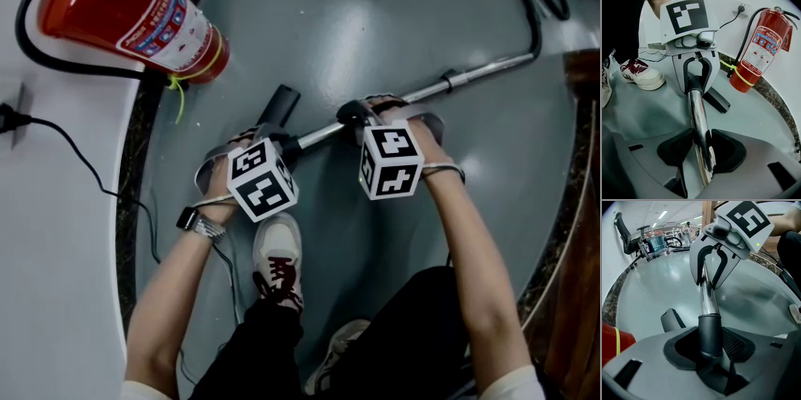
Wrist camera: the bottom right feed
- i need the depth for the dark cuff at pixel (709,331)
Give it in inches. Round it. Tell me briefly.
- Its depth is about 3 inches.
- Which would the camera see as farther away: the point at (673,284) or the point at (702,251)? Tell me briefly.
- The point at (673,284) is more distant.
- Compare the point at (727,297) with the point at (730,262): which one is closer to the camera? Tell me briefly.
- The point at (730,262), by the look of it.
- the depth at the point at (672,276), in inches? Round it. Tell me briefly.
- It's 12 inches away.
